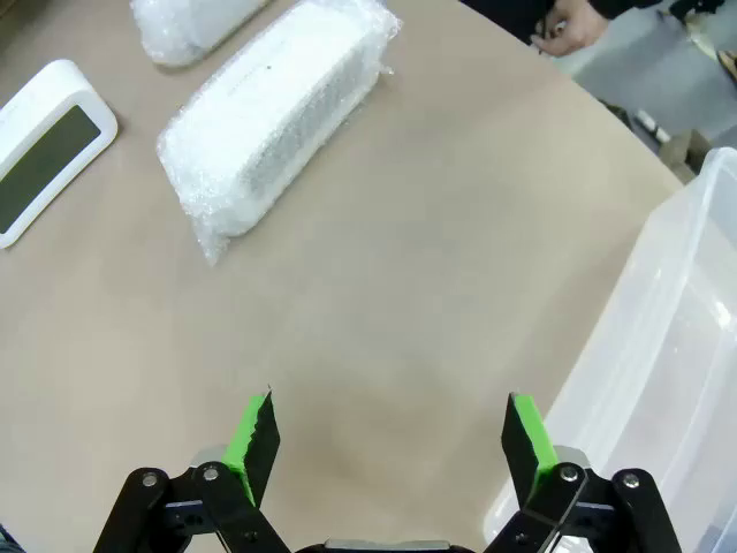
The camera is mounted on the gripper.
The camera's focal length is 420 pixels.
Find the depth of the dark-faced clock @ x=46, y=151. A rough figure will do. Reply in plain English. The depth of the dark-faced clock @ x=46, y=151 is 21 cm.
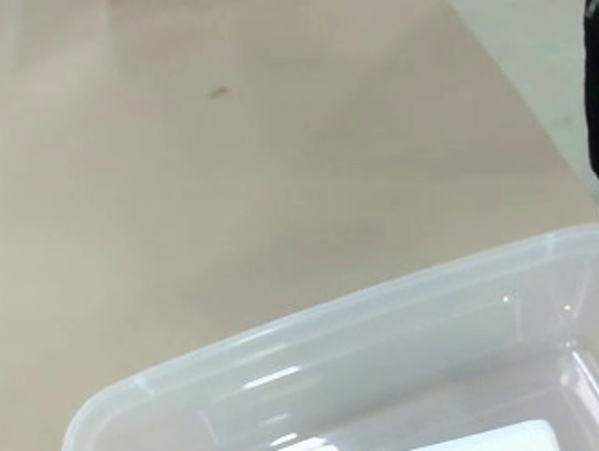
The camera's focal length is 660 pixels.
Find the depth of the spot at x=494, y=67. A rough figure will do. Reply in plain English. The depth of the spot at x=494, y=67 is 55 cm.
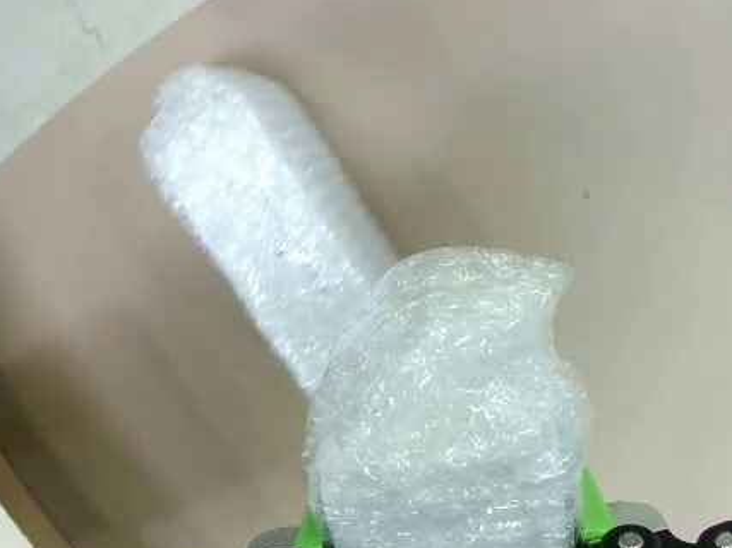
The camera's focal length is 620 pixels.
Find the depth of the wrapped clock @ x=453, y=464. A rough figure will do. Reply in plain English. The depth of the wrapped clock @ x=453, y=464 is 10 cm.
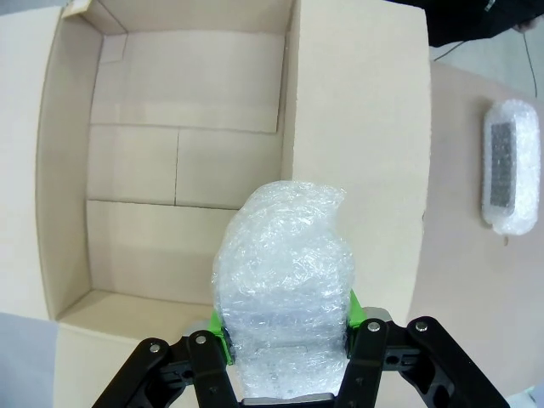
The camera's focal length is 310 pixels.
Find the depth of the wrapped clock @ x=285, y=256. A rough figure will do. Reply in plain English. The depth of the wrapped clock @ x=285, y=256 is 11 cm.
